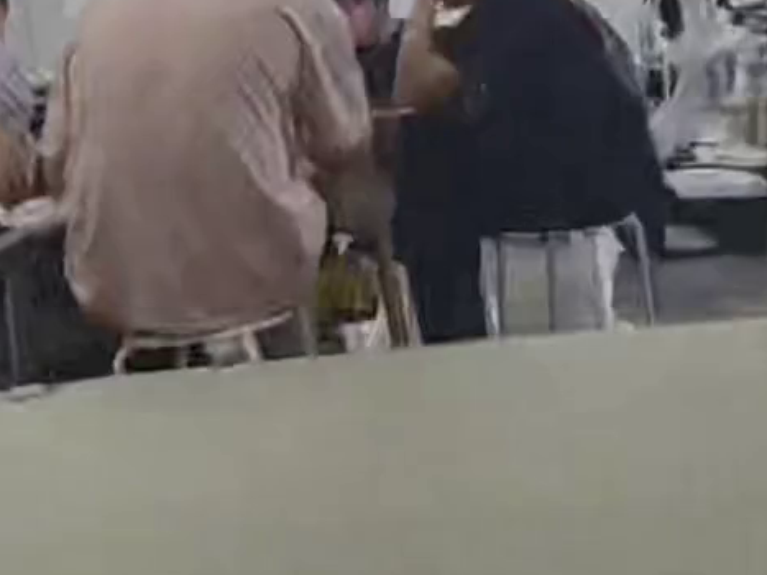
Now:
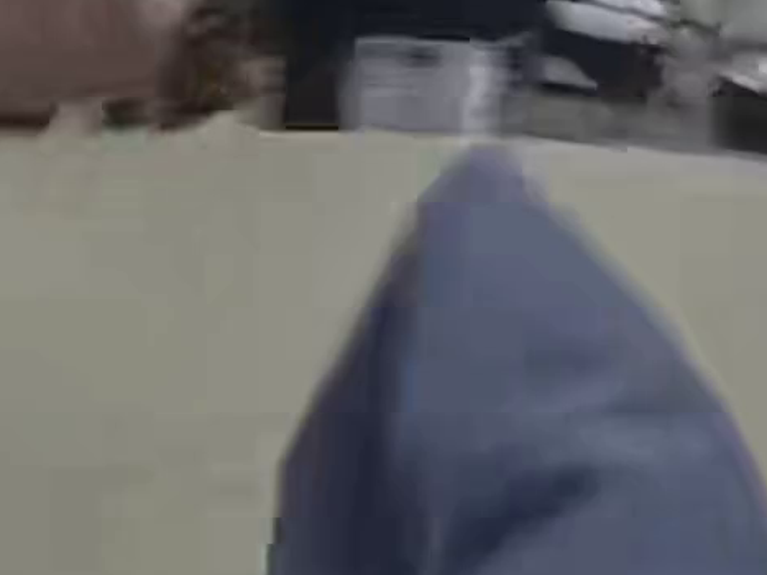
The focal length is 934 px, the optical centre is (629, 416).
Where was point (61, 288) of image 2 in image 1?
[273, 504]
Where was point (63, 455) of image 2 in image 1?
out of view
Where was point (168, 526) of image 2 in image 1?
out of view
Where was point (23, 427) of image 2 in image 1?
out of view
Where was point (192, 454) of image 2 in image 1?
out of view
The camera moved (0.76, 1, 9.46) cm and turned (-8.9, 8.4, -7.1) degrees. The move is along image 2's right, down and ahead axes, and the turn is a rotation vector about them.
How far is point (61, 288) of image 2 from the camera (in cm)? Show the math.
Match in image 1: (273, 504)
Lens distortion: too large to triangulate
Depth ≈ 57.6 cm
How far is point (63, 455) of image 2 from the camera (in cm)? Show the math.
Match in image 1: out of view, so can't triangulate
Depth ≈ 40.4 cm
